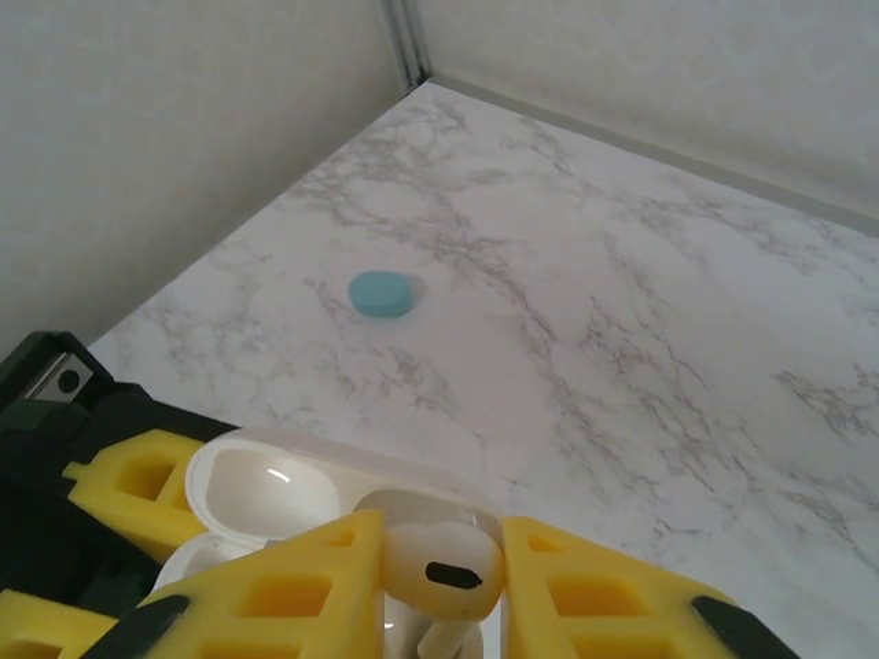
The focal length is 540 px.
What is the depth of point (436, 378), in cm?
46.8
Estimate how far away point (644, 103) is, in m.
0.568
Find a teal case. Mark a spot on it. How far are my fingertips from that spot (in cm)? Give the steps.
Where the fingertips would meet: at (447, 533), depth ≈ 9.4 cm
Teal case: at (381, 294), depth ≈ 50.4 cm
Forward = object depth - fingertip depth = 50.4 - 9.4 = 41.0 cm
Right of the fingertips ≈ -5.8 cm
Down from the fingertips ≈ -6.8 cm
Total distance = sqrt(forward^2 + right^2 + down^2) = sqrt(41.0^2 + (-5.8)^2 + (-6.8)^2) = 42.0 cm
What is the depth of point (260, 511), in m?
0.100
